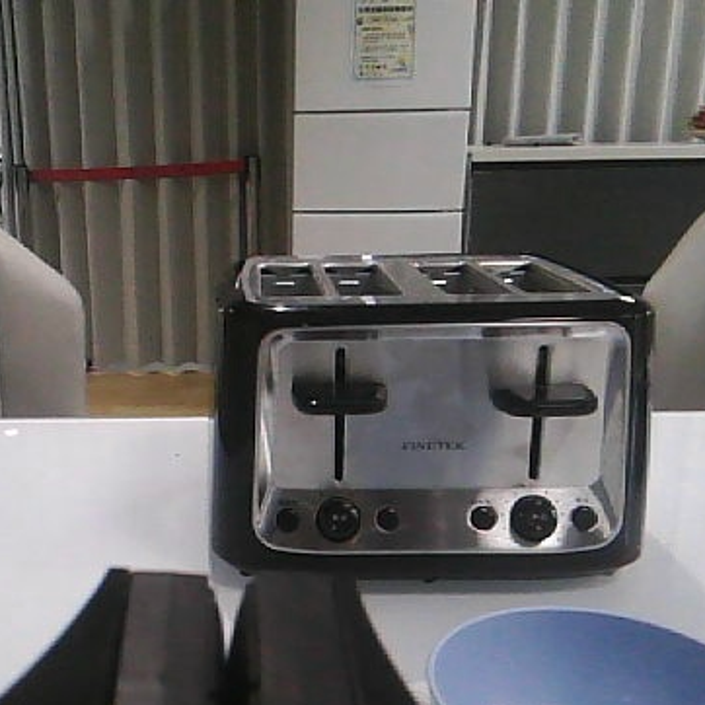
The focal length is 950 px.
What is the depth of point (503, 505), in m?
0.57
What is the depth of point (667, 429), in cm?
89.4
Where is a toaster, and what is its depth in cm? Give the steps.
Pixel: (435, 417)
Edges: (217, 416), (647, 416)
Size in the image = 647 - 217 = 430 px
Physical size ≈ 25.1 cm
Distance = focal length × physical size / size in the image = 950 × 25.1 / 430 = 55.5 cm
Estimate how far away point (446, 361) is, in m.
0.55
